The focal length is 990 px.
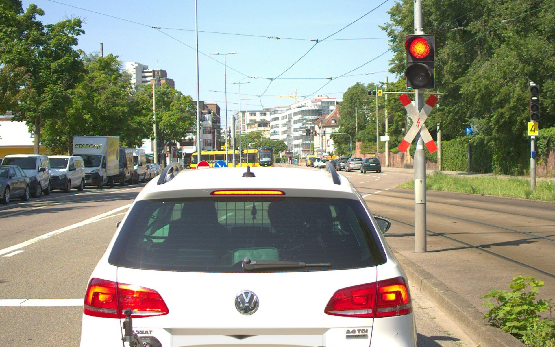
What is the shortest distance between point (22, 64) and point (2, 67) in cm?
105

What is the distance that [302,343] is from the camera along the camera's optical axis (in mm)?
4446

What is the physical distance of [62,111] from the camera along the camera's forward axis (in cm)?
5556

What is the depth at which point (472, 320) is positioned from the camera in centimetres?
848

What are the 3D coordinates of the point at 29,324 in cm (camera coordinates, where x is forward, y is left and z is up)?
(902, 224, -140)

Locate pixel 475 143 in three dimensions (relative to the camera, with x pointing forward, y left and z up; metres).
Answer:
(69.91, -14.07, 1.85)

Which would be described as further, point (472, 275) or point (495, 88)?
point (495, 88)

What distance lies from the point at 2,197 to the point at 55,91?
1853 centimetres

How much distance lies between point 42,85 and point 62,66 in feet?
4.88

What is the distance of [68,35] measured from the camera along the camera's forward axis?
5588 centimetres

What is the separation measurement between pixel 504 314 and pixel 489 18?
49.5 metres

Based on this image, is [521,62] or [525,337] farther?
[521,62]

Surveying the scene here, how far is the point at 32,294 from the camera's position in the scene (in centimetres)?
1098

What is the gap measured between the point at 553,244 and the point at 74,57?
142ft

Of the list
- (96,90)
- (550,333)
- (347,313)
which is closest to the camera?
(347,313)

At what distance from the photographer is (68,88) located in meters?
53.6

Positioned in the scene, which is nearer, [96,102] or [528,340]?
[528,340]

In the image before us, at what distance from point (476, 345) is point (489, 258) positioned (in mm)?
5074

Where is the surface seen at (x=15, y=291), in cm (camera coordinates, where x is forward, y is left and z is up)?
(1128, 296, -137)

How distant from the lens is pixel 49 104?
180ft

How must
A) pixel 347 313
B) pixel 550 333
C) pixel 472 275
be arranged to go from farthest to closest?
pixel 472 275 > pixel 550 333 > pixel 347 313

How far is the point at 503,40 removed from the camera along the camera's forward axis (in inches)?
2162

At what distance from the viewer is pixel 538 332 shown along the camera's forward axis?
7137mm
